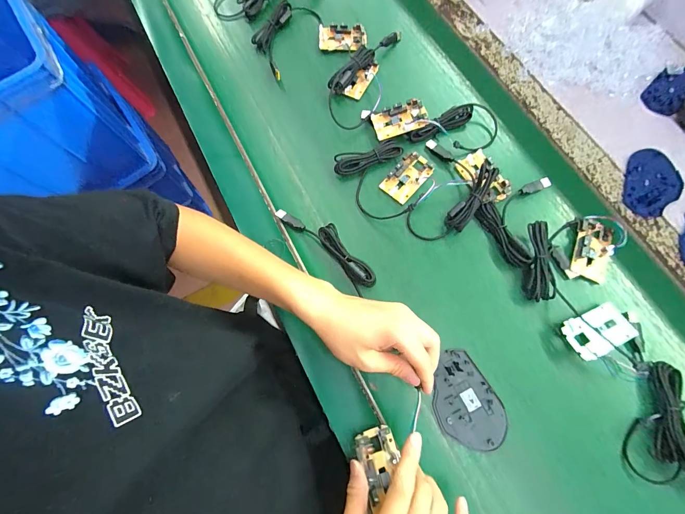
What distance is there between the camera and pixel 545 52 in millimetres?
513

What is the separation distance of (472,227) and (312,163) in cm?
24.6

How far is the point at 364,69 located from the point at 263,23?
0.212 m

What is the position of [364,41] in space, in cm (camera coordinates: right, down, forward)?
(3.7, -37.0, 54.2)

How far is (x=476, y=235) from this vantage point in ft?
1.399

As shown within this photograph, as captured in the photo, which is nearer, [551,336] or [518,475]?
[518,475]

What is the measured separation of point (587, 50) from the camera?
1.663 ft

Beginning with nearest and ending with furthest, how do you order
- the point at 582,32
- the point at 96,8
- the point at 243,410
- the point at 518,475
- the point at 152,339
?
the point at 152,339
the point at 243,410
the point at 518,475
the point at 582,32
the point at 96,8

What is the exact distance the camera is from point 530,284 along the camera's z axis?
15.63 inches

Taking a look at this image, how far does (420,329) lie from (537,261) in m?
0.198

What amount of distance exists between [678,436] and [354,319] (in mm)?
377

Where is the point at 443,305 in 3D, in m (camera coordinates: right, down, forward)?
(0.129, 0.061, 0.402)

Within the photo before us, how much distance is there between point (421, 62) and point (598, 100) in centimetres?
28.2

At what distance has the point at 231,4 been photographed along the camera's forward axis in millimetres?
579

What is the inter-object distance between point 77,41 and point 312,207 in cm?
147.7

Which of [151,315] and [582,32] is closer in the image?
[151,315]

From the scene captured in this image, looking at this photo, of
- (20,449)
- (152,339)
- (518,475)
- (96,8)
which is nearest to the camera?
(20,449)

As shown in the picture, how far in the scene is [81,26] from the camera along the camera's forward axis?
1.207 m

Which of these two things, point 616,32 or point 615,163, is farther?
point 616,32

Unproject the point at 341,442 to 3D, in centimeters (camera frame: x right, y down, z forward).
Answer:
(-0.1, 21.2, 35.9)

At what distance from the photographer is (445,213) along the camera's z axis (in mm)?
443

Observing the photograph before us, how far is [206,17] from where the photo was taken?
0.590m

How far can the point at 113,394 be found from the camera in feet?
0.677
